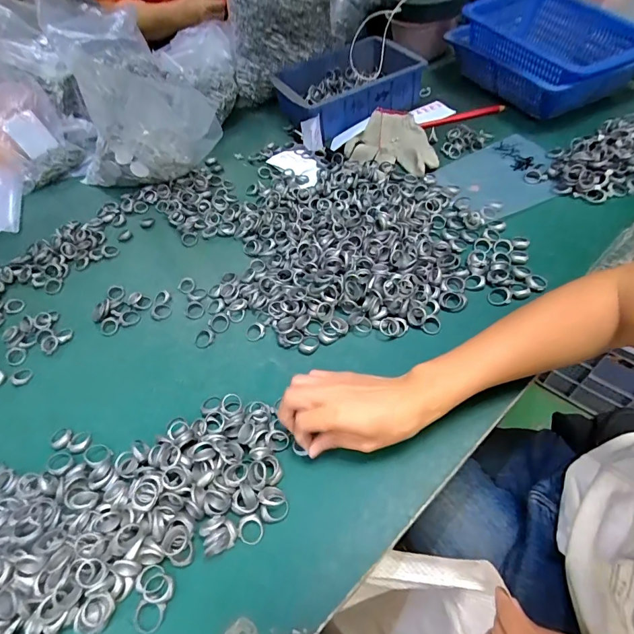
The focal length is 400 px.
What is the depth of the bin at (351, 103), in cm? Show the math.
Edges: (283, 114), (421, 58)
Physical size ≈ 29.2 cm
Apparent size = sqrt((421 - 283)^2 + (114 - 58)^2) = 149 px
Depth = focal length * physical size / apparent size = 400 * 29.2 / 149 = 78.4 cm
